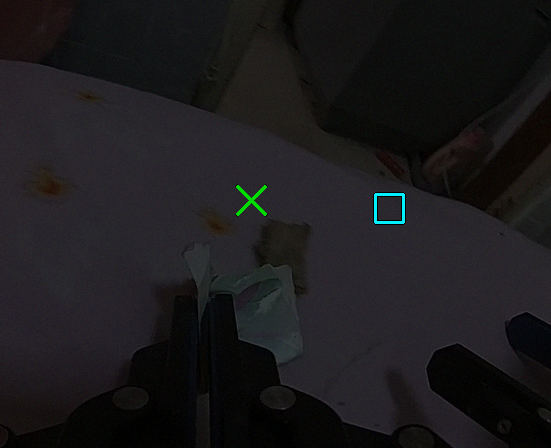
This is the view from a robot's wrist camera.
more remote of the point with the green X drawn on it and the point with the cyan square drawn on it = point with the cyan square drawn on it
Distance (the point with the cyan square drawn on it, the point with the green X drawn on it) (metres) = 0.08
